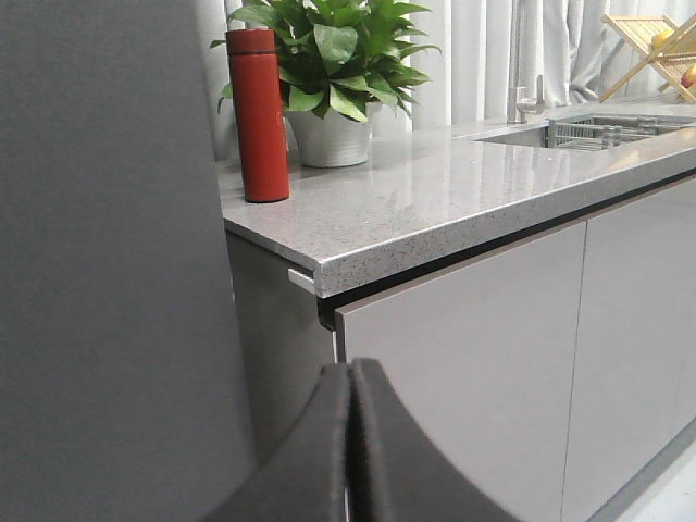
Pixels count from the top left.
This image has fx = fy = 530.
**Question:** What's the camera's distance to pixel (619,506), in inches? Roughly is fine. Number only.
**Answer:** 49

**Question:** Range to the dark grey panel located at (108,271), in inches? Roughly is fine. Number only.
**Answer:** 19

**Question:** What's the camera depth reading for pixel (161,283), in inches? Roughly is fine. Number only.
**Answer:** 20

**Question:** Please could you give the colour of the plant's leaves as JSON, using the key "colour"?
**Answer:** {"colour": "green"}

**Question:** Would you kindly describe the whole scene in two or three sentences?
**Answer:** A kitchen counter with a speckled top and pale cabinet fronts stretches away to the right, with a large dark grey panel standing on the left. A tall red cylindrical container and a green leafy plant in a light-coloured pot stand at the near end of the counter. Further back are a sink with a tap and a wooden rack holding some round items, and a dark gripper-like shape reaches in from the bottom edge.

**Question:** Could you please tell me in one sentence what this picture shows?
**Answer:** The picture shows a kitchen counter with a speckled stone top, holding a tall cylindrical container and a leafy potted plant, with a sink further along.

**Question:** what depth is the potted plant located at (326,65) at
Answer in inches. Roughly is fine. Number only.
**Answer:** 36

